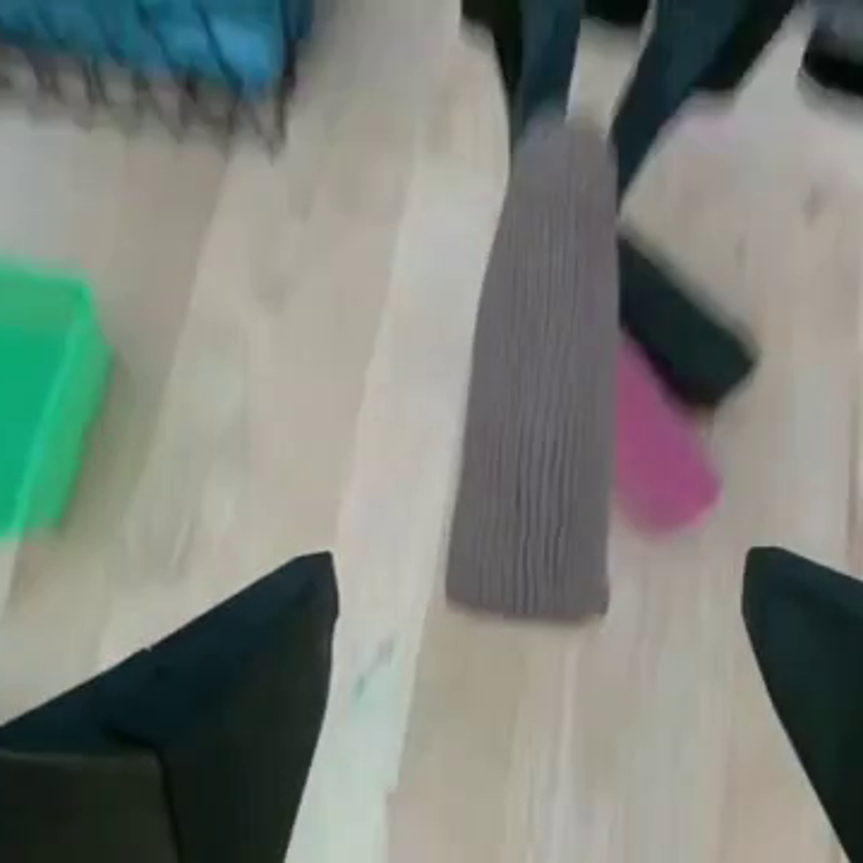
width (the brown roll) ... 2.8 cm
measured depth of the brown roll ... 14.5 cm
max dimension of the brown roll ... 10.4 cm
